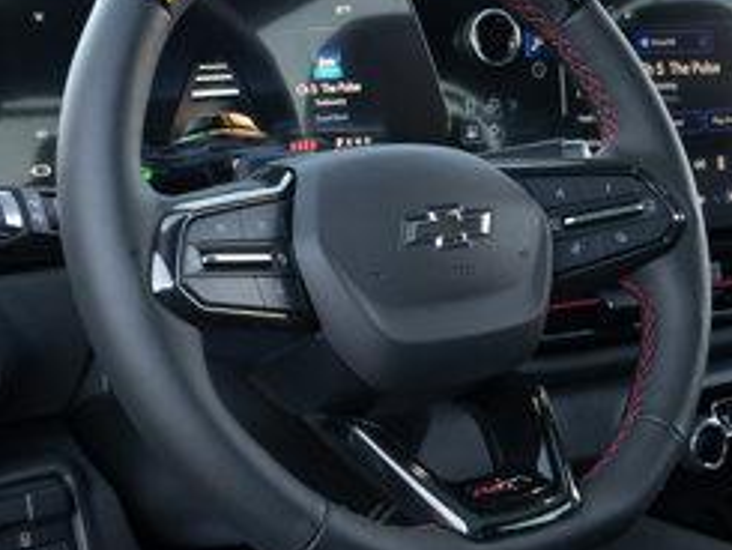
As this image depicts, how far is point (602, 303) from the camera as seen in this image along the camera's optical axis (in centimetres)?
171

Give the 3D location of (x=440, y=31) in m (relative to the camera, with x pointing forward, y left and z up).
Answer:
(1.77, -0.09, 0.28)

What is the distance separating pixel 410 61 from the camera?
5.53 ft

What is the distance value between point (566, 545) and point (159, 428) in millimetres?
326

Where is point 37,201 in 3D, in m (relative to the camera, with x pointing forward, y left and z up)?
(1.37, 0.29, 0.06)

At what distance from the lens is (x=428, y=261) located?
44.0 inches

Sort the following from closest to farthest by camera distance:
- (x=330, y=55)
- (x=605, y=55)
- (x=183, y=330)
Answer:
1. (x=183, y=330)
2. (x=605, y=55)
3. (x=330, y=55)

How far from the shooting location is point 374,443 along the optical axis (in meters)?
1.13

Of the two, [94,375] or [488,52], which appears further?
[488,52]

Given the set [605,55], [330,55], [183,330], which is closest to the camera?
[183,330]

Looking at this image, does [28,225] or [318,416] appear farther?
[28,225]

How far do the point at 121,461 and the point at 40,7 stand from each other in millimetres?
440

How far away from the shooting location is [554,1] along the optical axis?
4.22 ft

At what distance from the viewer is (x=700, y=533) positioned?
5.40ft

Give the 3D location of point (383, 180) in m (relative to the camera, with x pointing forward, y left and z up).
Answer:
(1.13, -0.01, 0.07)

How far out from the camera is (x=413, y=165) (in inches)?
45.2

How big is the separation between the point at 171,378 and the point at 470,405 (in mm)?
274

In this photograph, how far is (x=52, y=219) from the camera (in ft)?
4.56

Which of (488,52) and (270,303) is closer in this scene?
(270,303)

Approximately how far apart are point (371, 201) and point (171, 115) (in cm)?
44

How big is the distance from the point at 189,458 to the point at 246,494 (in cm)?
5

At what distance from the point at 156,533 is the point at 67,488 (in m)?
0.10

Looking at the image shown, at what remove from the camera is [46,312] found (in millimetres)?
1466
